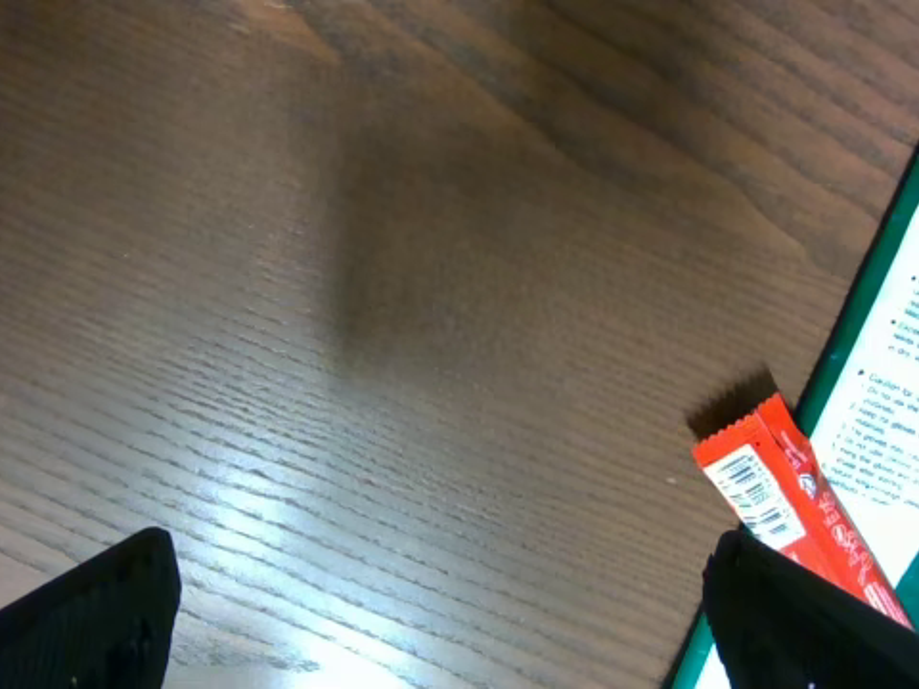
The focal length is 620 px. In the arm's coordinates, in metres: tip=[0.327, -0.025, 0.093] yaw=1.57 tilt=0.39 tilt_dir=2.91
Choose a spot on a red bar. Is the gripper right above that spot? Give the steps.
Red bar: pixel (787, 508)
Spot straight below the gripper: (406, 426)
Offset right in the image ~ 0.115 m
Offset up in the image ~ -0.023 m
Image right, in the arm's axes = (cos(yaw), sin(yaw)) = (cos(1.57), sin(1.57)) = (0.001, 1.000)
Image up, in the arm's axes = (-sin(yaw), cos(yaw)) = (-1.000, 0.001)
Move = offset right * image right + offset up * image up = 0.115 * (0.001, 1.000) + (-0.023) * (-1.000, 0.001) = (0.023, 0.115) m
Goal = tip + move = (0.327, -0.025) + (0.023, 0.115) = (0.350, 0.090) m
Distance to move = sqrt(0.023**2 + 0.115**2) = 0.117 m
Lined up (within 0.02 m)? 0.117 >= 0.02, so no
